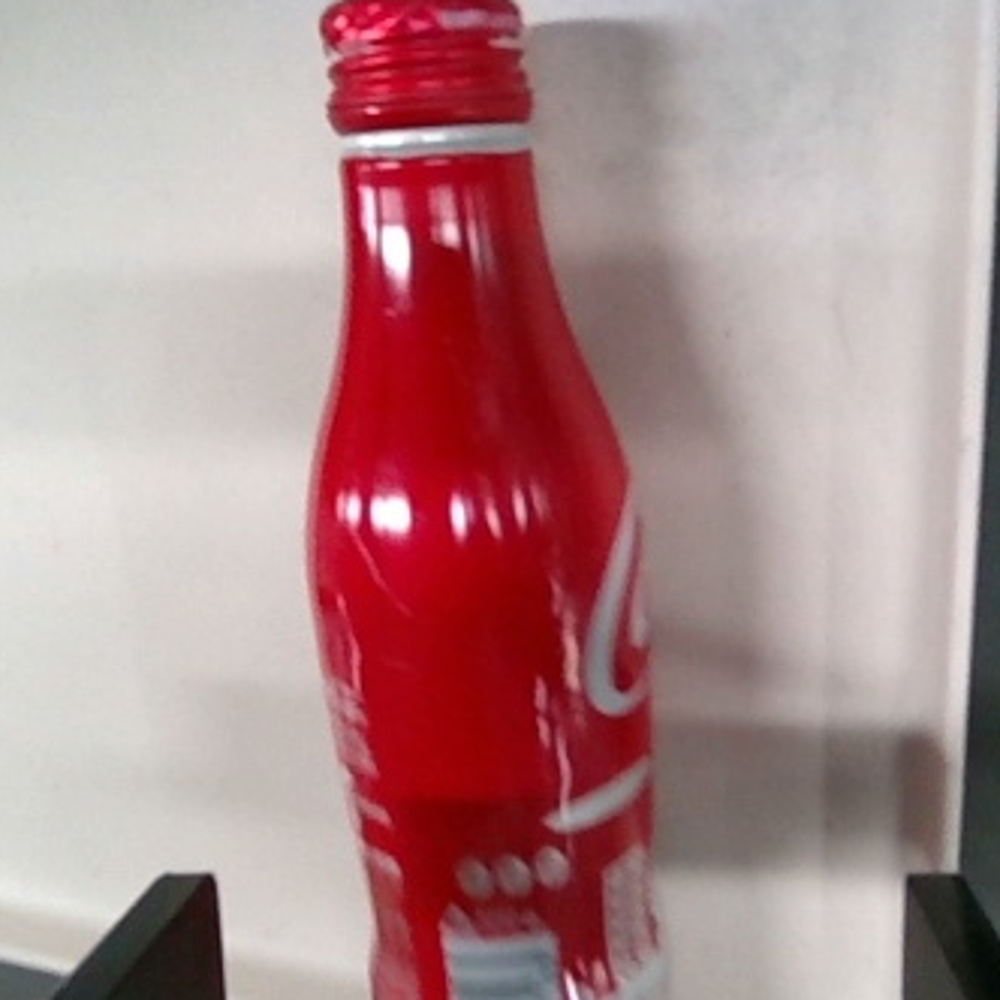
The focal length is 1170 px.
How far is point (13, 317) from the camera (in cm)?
24.0
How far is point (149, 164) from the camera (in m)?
0.221
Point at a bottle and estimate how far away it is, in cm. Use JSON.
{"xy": [474, 676], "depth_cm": 16.3}
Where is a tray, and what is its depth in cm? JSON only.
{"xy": [7, 378], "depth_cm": 24.4}
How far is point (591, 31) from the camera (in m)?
0.190
